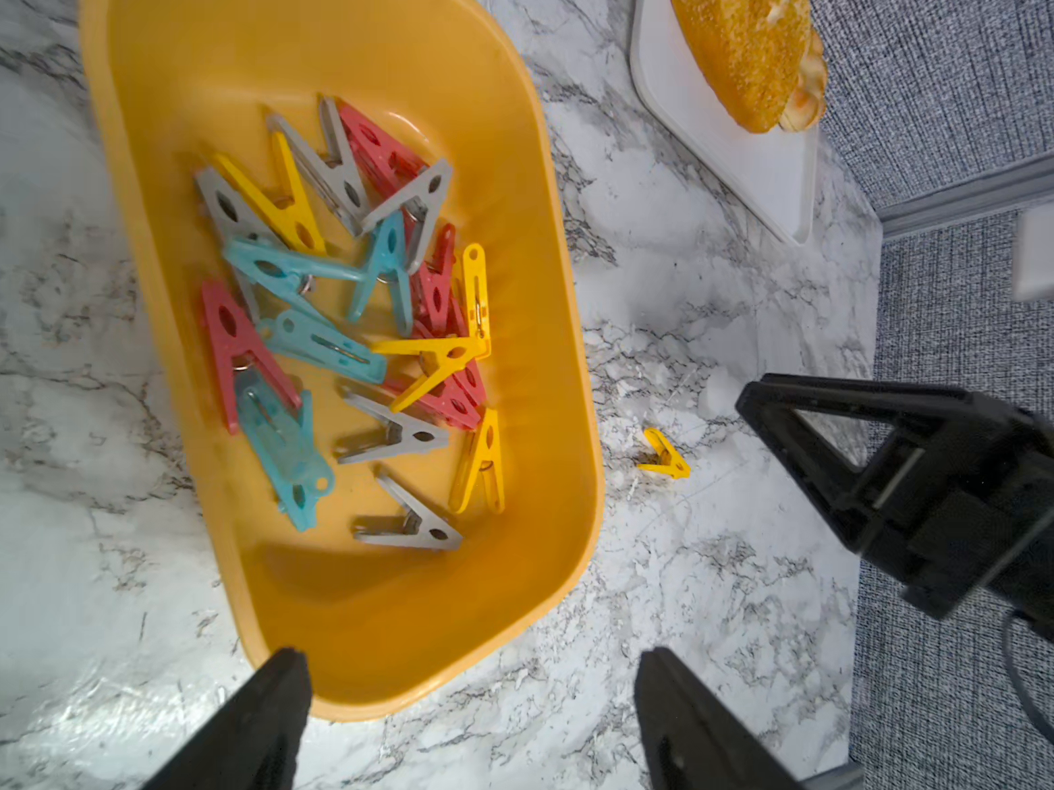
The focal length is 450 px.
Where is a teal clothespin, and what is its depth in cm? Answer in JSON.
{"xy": [282, 436], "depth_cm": 18.2}
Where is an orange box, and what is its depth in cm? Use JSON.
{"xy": [394, 616], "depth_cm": 20.2}
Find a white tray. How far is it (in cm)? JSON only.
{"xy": [763, 166], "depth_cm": 44.2}
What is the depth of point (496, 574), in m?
0.219
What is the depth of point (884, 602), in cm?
59.0
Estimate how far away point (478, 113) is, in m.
0.212
